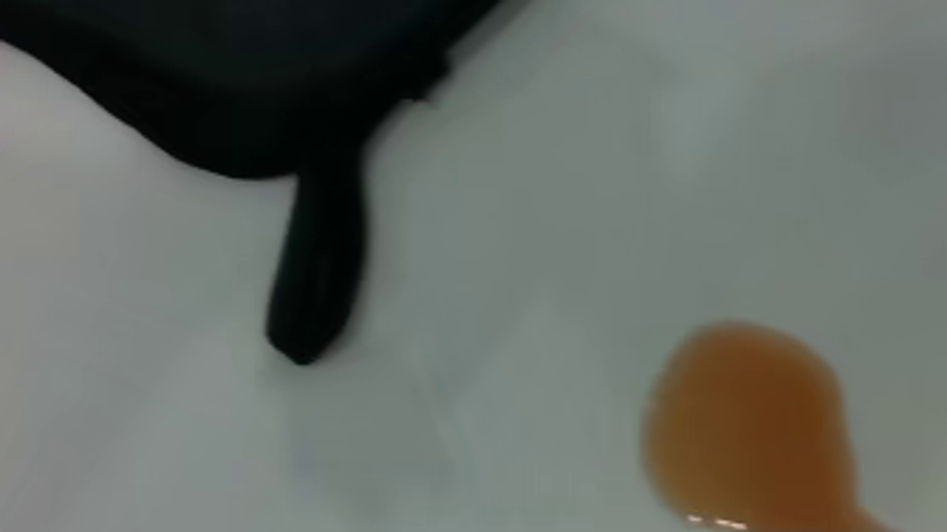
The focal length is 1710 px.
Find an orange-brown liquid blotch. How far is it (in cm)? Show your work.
Pixel: (747, 442)
Endpoints: (645, 430), (846, 430)
Span in the image = 846 - 645 = 201 px
True span: about 3.7 cm
Depth = focal length * true span / span in the image = 1710 * 3.7 / 201 = 31.5 cm
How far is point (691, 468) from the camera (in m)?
0.318
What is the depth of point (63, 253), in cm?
35.5
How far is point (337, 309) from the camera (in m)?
0.337
